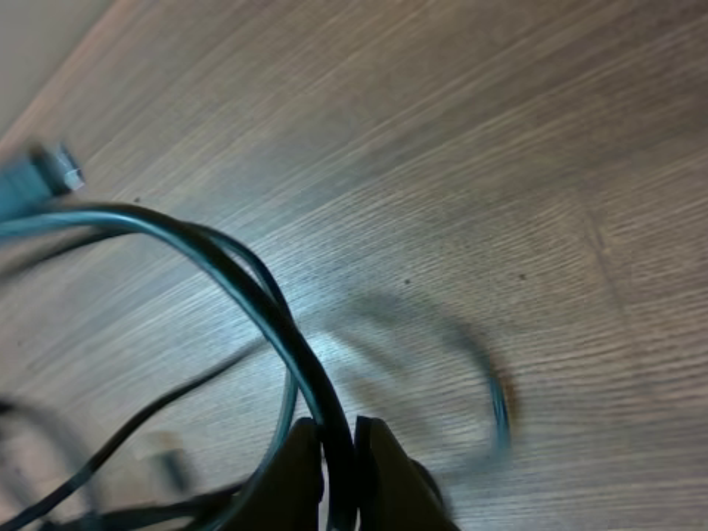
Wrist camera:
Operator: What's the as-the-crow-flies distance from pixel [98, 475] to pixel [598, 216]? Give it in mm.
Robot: Straight line: 428 mm.
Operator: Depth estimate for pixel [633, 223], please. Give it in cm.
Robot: I'd estimate 20.0 cm.
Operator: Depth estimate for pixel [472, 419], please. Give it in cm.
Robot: Around 23.7 cm.
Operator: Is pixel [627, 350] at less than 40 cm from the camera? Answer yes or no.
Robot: yes
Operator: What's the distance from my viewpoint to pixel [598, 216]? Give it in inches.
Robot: About 8.1 in from the camera.
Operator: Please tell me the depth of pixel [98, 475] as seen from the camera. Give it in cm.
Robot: Somewhere near 40.2 cm.
